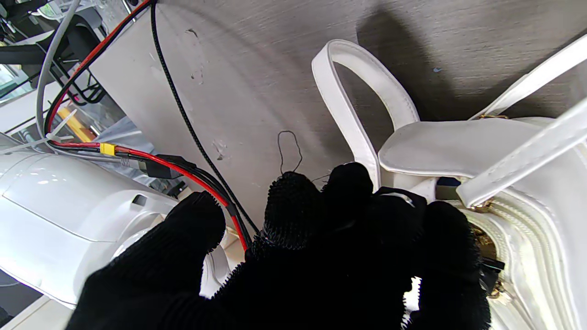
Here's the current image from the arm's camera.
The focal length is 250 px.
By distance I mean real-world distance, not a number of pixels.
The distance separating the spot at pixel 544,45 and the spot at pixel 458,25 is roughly 4cm.
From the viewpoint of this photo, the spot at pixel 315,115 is 26cm away.
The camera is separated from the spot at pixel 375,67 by 18cm.
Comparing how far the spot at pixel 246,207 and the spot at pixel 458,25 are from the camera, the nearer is the spot at pixel 458,25.
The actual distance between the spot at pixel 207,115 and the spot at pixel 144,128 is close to 53cm.
